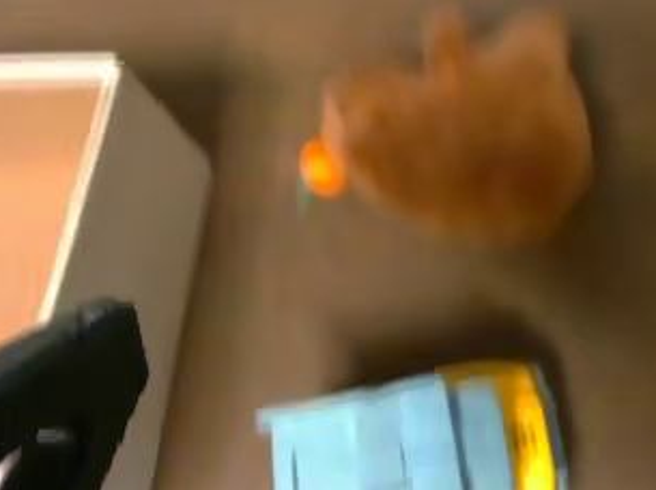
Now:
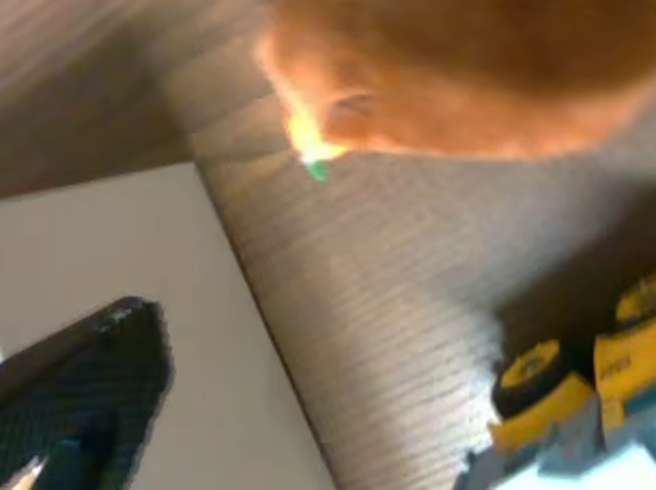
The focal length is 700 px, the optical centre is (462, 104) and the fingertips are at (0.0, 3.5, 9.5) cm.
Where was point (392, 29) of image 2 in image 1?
[418, 109]
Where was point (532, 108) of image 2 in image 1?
[468, 185]
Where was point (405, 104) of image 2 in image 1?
[400, 153]
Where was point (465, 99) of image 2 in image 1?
[434, 166]
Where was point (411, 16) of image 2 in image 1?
[433, 107]
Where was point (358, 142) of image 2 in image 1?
[358, 166]
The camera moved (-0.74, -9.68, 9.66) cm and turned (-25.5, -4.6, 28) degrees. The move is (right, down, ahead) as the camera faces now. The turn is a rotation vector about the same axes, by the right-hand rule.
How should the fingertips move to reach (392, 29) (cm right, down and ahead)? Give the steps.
Match in image 1: (418, 109)
Lens distortion: small
With the camera's turn undone = (418, 109) rotated by (25.5, 4.6, -28) degrees = (399, -201)
Disparity in y = -201 - 29 = -230 px
Pixels from centre = -201 - 104 = -305 px
Depth = (focal length · move down - pixels from centre · move ahead) / disparity = (700 · (-9.68) - (-305) · 9.66) / (-230) = (-6776 - (-2946.3)) / (-230) = -3829.7 / (-230) = 16.7 cm
Right of the camera = (x - centre x) · depth / focal length = (392 - 462) · 16.7 / 700 = -1.7 cm
Down from the camera = (y - centre y) · depth / focal length = (29 - 104) · 16.7 / 700 = -1.8 cm
Offset = (right, down, depth) - fingertips = (-1.7, -1.8, 16.7) - (0.0, 3.5, 9.5) = (-1.7, -5.3, 7.2) cm
Between the fingers? no
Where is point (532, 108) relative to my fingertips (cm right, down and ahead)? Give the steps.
Match in image 1: (468, 185)
Lens distortion: small
With the camera's turn undone = (468, 185) rotated by (25.5, 4.6, -28) degrees = (485, -151)
Disparity in y = -151 - 108 = -259 px
Pixels from centre = -151 - 104 = -255 px
Depth = (focal length · move down - pixels from centre · move ahead) / disparity = (700 · (-9.68) - (-255) · 9.66) / (-259) = (-6776 - (-2463.3)) / (-259) = -4312.7 / (-259) = 16.7 cm
Right of the camera = (x - centre x) · depth / focal length = (532 - 462) · 16.7 / 700 = 1.7 cm
Down from the camera = (y - centre y) · depth / focal length = (108 - 104) · 16.7 / 700 = 0.1 cm
Offset = (right, down, depth) - fingertips = (1.7, 0.1, 16.7) - (0.0, 3.5, 9.5) = (1.7, -3.4, 7.2) cm
Between the fingers? no
